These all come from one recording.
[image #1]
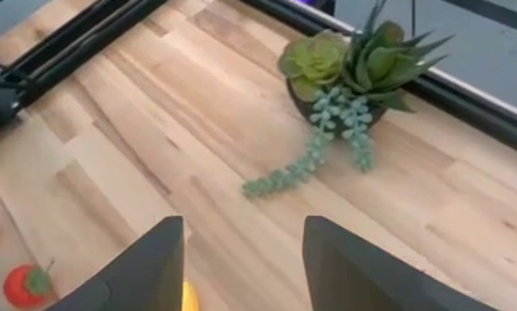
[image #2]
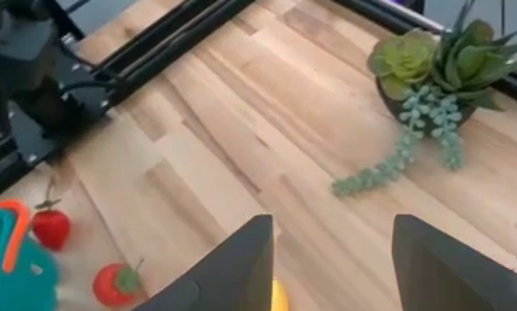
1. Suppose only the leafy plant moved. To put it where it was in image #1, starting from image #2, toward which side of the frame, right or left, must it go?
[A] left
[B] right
[A]
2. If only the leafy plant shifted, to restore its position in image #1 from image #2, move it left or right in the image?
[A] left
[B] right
[A]
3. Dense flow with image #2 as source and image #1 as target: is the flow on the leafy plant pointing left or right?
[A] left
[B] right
[A]
